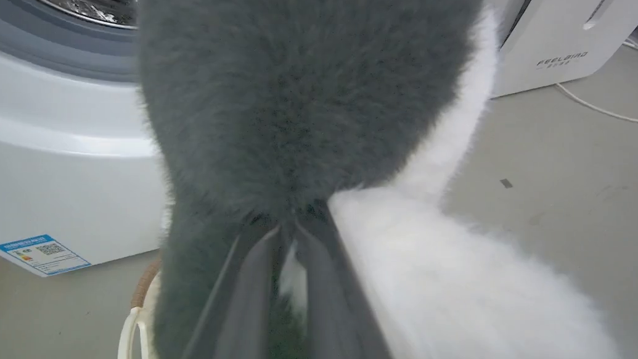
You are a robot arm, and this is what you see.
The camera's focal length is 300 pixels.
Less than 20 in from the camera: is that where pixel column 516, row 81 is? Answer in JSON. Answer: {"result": false}
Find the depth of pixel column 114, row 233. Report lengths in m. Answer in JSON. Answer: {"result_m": 0.405}
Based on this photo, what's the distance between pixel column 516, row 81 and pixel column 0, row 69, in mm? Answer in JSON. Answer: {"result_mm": 903}
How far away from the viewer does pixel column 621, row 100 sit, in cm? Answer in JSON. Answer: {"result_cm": 78.4}
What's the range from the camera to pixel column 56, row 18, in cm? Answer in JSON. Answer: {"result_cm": 25.6}
